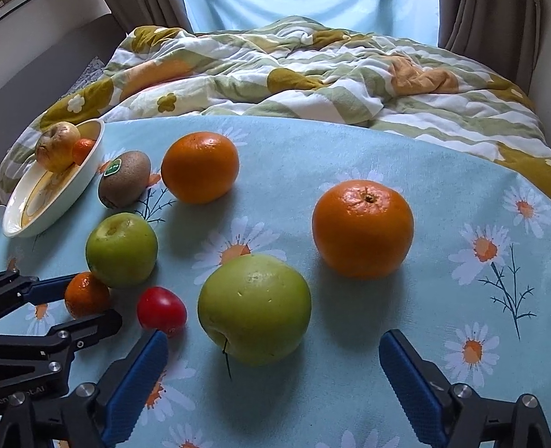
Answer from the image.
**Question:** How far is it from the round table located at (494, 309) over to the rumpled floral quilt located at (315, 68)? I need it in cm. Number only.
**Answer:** 79.5

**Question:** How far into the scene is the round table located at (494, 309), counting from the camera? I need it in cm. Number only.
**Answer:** 12.7

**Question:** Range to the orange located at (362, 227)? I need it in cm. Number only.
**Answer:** 12.9

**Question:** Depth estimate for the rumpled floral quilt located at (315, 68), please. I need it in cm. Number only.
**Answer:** 72.7

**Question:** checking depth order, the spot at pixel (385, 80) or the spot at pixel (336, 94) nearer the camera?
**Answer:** spot at pixel (336, 94)

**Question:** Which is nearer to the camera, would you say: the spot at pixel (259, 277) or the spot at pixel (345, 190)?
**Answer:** spot at pixel (259, 277)

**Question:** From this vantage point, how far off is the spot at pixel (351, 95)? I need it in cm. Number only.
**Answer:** 51.1

